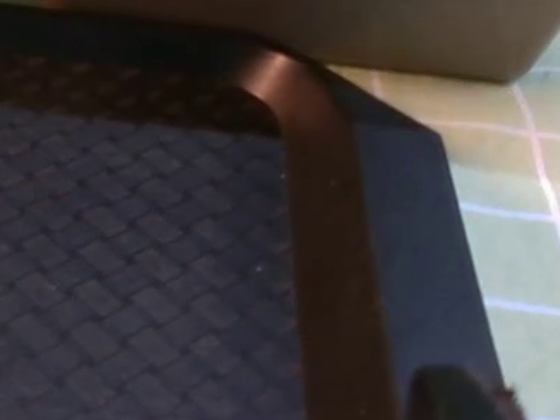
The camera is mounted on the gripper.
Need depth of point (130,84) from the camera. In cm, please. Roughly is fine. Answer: 40
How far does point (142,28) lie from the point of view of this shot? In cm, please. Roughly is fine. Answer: 41
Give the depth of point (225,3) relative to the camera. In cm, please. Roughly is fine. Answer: 41
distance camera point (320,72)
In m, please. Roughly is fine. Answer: 0.41
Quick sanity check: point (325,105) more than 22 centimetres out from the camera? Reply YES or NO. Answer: YES
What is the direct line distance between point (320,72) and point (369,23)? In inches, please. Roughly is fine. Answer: 1
